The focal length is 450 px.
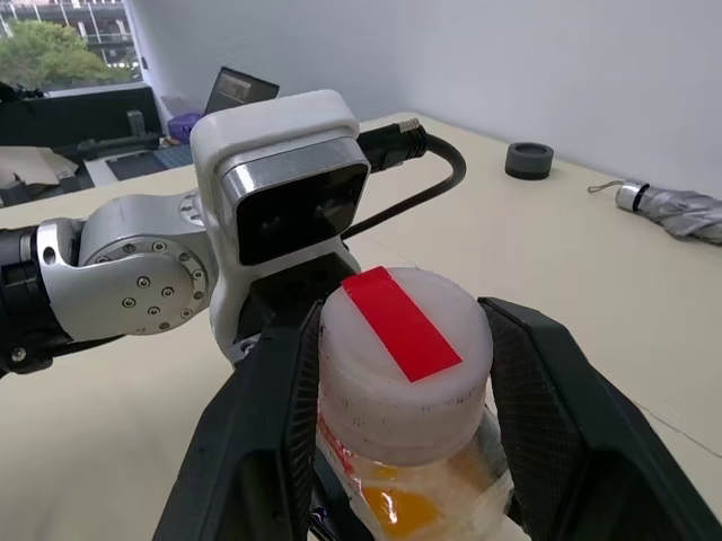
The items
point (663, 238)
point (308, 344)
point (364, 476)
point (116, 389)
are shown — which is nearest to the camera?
point (308, 344)

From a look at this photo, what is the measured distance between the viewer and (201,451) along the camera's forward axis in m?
0.061

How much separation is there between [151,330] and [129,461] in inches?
4.34

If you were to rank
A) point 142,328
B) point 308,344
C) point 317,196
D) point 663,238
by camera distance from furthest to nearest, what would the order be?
1. point 663,238
2. point 142,328
3. point 317,196
4. point 308,344

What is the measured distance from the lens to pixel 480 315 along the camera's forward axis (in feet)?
0.305

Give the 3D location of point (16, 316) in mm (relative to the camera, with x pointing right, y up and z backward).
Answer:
(-149, -21, -191)

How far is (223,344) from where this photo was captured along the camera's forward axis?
0.176 metres

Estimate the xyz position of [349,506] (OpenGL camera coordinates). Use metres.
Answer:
(-0.002, -0.064, -0.119)

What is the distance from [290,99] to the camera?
13.4cm

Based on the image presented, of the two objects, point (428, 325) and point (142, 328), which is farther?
point (142, 328)

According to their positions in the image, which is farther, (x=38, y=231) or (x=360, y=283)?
(x=38, y=231)

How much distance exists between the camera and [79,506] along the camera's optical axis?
0.251 meters

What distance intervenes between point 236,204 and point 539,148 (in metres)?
0.647

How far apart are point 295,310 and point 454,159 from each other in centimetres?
11.7

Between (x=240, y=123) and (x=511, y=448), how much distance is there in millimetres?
108

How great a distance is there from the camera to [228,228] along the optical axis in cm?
13.6

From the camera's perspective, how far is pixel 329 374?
9.6 cm

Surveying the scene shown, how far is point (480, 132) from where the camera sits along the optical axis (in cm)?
81.7

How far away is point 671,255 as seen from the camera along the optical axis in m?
0.470

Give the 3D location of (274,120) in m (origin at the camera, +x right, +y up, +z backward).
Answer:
(-0.024, 0.044, -0.129)

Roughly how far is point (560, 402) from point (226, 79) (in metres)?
1.177

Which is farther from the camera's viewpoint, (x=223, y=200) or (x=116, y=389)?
(x=116, y=389)
